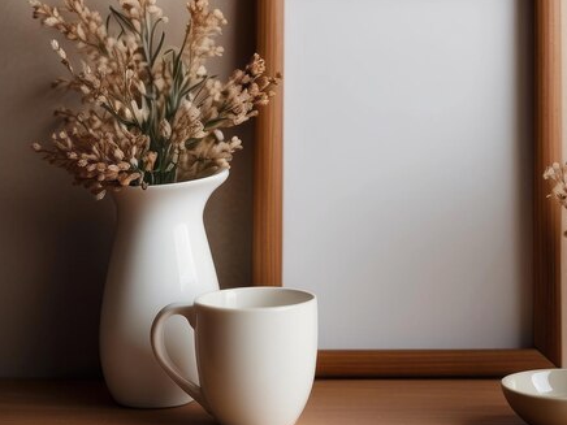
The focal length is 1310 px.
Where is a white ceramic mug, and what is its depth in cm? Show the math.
Position in the image: (249, 355)
Edges: (165, 307), (308, 391)
Size in the image = sqrt((308 - 165)^2 + (391 - 307)^2) = 166 px
True size ≈ 11.4 cm
Depth = focal length * true size / size in the image = 1310 * 11.4 / 166 = 90.0 cm
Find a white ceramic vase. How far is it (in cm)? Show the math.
Position in the image: (155, 283)
Edges: (134, 406), (176, 182)
Size in the image = sqrt((176 - 134)^2 + (406 - 182)^2) = 228 px
True size ≈ 16.9 cm
Depth = focal length * true size / size in the image = 1310 * 16.9 / 228 = 97.1 cm
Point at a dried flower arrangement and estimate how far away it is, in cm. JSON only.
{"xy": [138, 74], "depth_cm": 98.6}
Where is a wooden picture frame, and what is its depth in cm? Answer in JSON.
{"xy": [541, 143], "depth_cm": 104.1}
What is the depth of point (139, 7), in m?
0.99
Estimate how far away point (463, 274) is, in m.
1.05
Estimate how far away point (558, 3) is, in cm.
104.7
